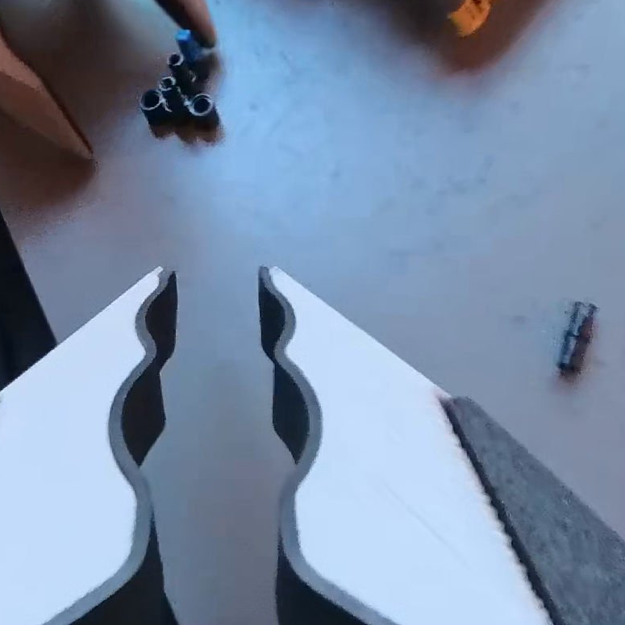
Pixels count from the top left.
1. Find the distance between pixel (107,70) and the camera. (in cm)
20 centimetres.
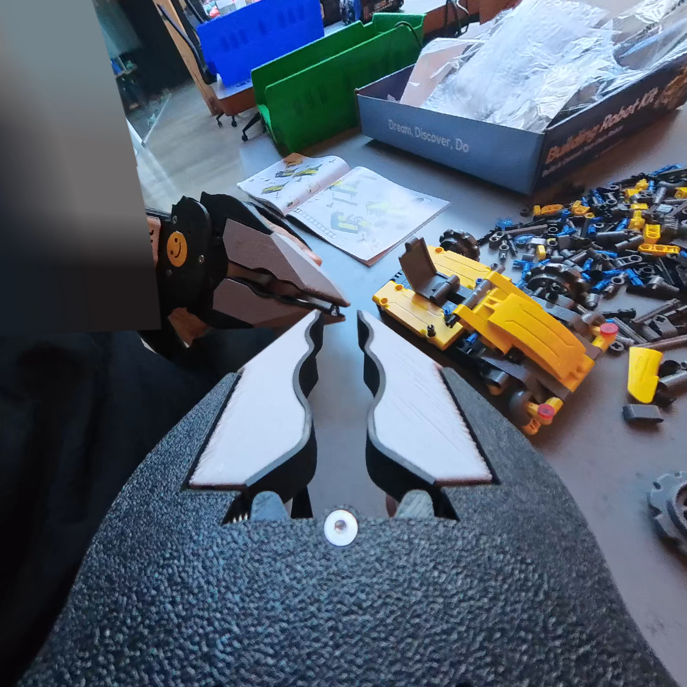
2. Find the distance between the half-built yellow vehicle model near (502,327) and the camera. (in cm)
17 centimetres.
